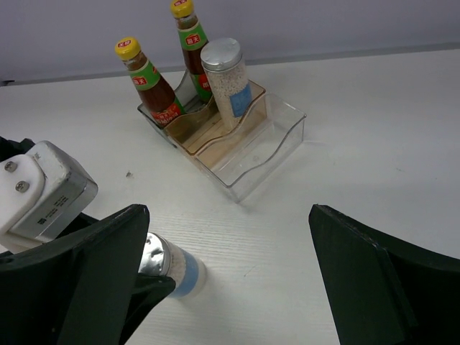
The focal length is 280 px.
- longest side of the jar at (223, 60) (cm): 11.8
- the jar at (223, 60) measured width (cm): 5.3
